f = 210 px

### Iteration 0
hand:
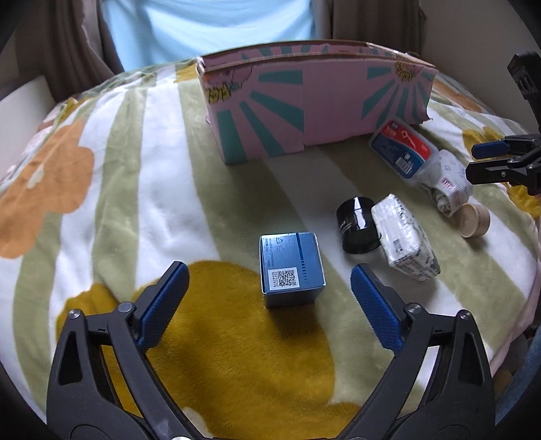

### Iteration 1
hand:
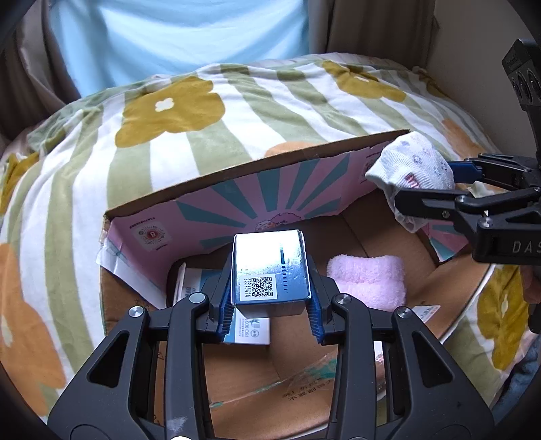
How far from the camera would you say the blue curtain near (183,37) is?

57 cm

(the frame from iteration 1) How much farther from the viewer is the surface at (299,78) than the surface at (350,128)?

11 cm

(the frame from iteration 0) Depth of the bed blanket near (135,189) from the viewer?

19 cm

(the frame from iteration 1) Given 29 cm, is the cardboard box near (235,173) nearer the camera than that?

yes

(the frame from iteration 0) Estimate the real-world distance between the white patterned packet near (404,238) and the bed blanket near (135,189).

25 cm

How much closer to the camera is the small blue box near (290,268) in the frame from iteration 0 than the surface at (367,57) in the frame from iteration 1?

55 cm

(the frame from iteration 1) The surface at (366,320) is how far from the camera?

6 cm

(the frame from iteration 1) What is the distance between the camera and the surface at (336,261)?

18 cm

